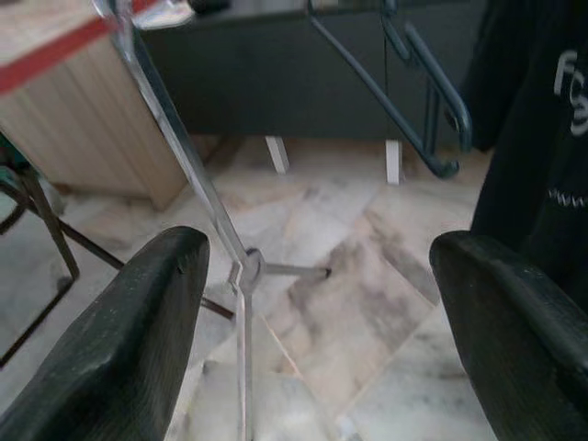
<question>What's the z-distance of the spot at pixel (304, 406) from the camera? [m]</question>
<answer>About 0.743 m.</answer>
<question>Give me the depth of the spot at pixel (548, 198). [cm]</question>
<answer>Maybe 34.4 cm.</answer>
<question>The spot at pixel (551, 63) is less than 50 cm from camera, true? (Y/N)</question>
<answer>Y</answer>
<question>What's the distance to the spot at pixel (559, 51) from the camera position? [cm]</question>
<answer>The spot at pixel (559, 51) sits about 30.6 cm away.</answer>
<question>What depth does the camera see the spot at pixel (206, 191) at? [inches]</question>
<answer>The spot at pixel (206, 191) sits about 21.3 in away.</answer>
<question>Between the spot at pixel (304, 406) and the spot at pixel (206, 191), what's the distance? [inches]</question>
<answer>19.0 in or so.</answer>
